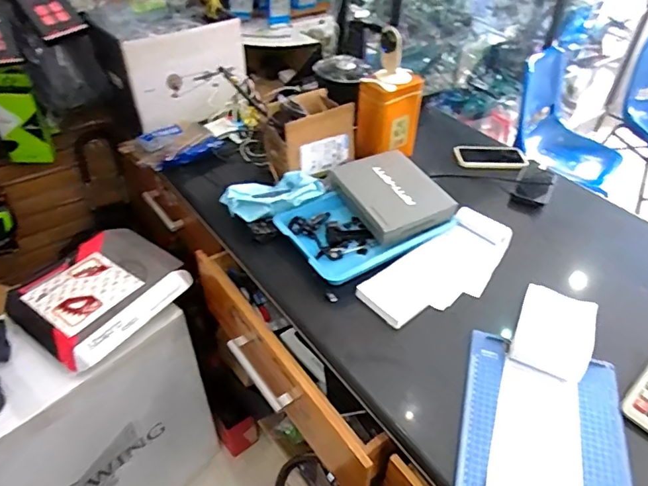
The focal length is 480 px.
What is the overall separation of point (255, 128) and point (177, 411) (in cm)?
77.8

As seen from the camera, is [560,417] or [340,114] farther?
[340,114]

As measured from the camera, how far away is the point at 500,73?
2538 millimetres

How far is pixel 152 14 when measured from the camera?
51.04 inches

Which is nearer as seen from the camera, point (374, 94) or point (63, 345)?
point (63, 345)

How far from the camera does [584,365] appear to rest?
741 millimetres

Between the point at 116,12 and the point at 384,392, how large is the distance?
1.120 metres

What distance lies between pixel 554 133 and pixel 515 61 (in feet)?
1.644

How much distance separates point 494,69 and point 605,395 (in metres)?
2.203

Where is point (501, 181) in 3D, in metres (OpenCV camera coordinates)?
(0.437, -0.150, 1.166)

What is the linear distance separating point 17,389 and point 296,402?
53.4 centimetres

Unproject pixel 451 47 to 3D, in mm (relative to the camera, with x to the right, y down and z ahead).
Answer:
(674, -1029, 2510)

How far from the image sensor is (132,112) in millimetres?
1412

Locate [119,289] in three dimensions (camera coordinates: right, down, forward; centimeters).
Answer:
(-43.1, 9.9, 104.7)

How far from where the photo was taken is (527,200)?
1.125m

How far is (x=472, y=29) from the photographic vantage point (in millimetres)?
2421

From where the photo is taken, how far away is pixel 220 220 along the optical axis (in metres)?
1.243

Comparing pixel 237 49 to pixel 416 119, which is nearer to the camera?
pixel 416 119

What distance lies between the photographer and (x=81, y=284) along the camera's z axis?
104.7cm

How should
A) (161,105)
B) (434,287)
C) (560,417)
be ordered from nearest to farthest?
1. (560,417)
2. (434,287)
3. (161,105)

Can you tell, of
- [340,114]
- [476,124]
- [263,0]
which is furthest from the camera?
[476,124]

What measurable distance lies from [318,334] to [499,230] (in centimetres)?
42.4

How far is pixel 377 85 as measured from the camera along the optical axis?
111.7 cm
